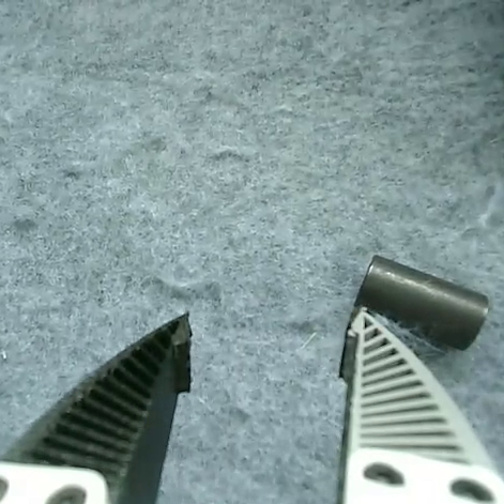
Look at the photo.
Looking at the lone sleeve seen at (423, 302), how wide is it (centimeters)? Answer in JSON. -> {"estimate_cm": 2}
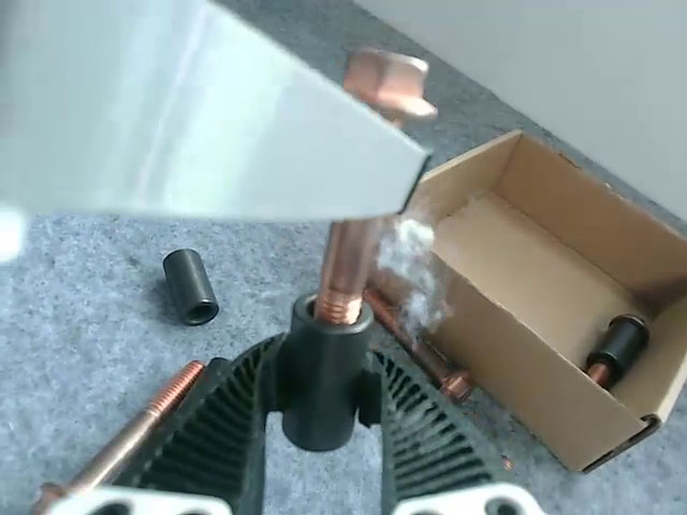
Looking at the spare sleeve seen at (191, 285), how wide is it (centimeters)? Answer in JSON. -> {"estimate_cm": 2}
